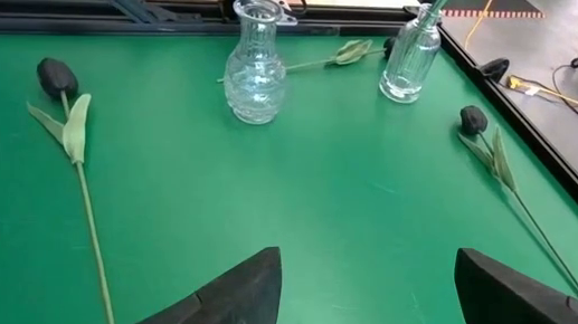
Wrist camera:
(1) Are my fingertips within 0.35 m of the pale leaf @ (474, 149)?
a) Yes
b) No
Solution: b) No
(2) In the gripper's own coordinates, how far up or down is the dark tulip @ (57, 79) from its approach axis?
a) down 0.044 m
b) up 0.044 m
Solution: b) up 0.044 m
(3) Is the dark tulip @ (57, 79) still farther away than 0.16 m along the line the tool tip is pointing?
a) Yes
b) No
Solution: a) Yes
(4) Tell me whether the green leaf @ (75, 127) is left or right of the end effector.
a) right
b) left
Solution: b) left
(5) If the gripper were to line up with the dark tulip @ (57, 79), would it shift left or right?
a) right
b) left
Solution: b) left
(6) How much more forward travel do the fingers need to be level with the green leaf @ (75, 127)?
a) 0.129 m
b) 0.278 m
Solution: b) 0.278 m
